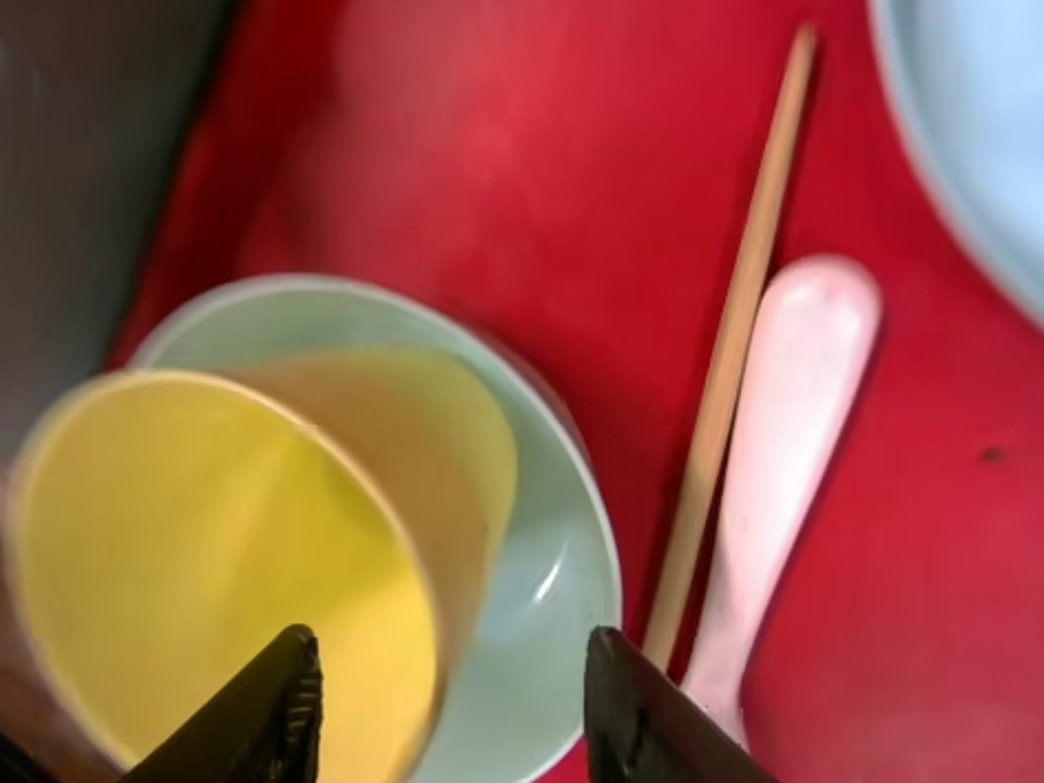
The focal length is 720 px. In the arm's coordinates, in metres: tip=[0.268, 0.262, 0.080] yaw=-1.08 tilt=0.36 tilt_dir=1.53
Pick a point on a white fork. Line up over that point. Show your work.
White fork: at (779, 421)
Going straight down, the gripper lands at: (457, 645)
Gap right in the image ≈ 0.046 m
Gap up in the image ≈ 0.016 m
Image right, in the arm's axes = (cos(yaw), sin(yaw)) = (cos(-1.08), sin(-1.08)) = (0.471, -0.882)
Image up, in the arm's axes = (-sin(yaw), cos(yaw)) = (0.882, 0.471)
Move = gap right × image right + gap up × image up = 0.046 × (0.471, -0.882) + 0.016 × (0.882, 0.471) = (0.036, -0.033) m
Goal = tip + move = (0.268, 0.262) + (0.036, -0.033) = (0.304, 0.229) m
Distance to move = √(0.036² + (-0.033)²) = 0.049 m
Lined up already (within 0.02 m)? 0.049 ≥ 0.02, so no
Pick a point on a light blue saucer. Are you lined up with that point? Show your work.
Light blue saucer: at (551, 551)
Going straight down, the gripper lands at: (457, 645)
Gap right in the image ≈ -0.001 m
Gap up in the image ≈ -0.022 m (as if seen from straight overhead; perspective puts the point's pixel above the landing spot)
Image right, in the arm's axes = (cos(yaw), sin(yaw)) = (cos(-1.08), sin(-1.08)) = (0.471, -0.882)
Image up, in the arm's axes = (-sin(yaw), cos(yaw)) = (0.882, 0.471)
Move = gap right × image right + gap up × image up = -0.001 × (0.471, -0.882) + (-0.022) × (0.882, 0.471) = (-0.020, -0.009) m
Goal = tip + move = (0.268, 0.262) + (-0.020, -0.009) = (0.248, 0.253) m
Distance to move = √((-0.020)² + (-0.009)²) = 0.022 m
Lined up (within 0.02 m)? 0.022 ≥ 0.02, so no
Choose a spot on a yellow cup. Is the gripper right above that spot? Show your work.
Yellow cup: at (228, 551)
Going straight down, the gripper lands at: (457, 645)
Gap right in the image ≈ -0.062 m
Gap up in the image ≈ -0.012 m (as if seen from straight overhead; perspective puts the point's pixel above the landing spot)
Image right, in the arm's axes = (cos(yaw), sin(yaw)) = (cos(-1.08), sin(-1.08)) = (0.471, -0.882)
Image up, in the arm's axes = (-sin(yaw), cos(yaw)) = (0.882, 0.471)
Move = gap right × image right + gap up × image up = -0.062 × (0.471, -0.882) + (-0.012) × (0.882, 0.471) = (-0.040, 0.049) m
Goal = tip + move = (0.268, 0.262) + (-0.040, 0.049) = (0.228, 0.311) m
Distance to move = √((-0.040)² + 0.049²) = 0.063 m
Lined up (within 0.02 m)? 0.063 ≥ 0.02, so no
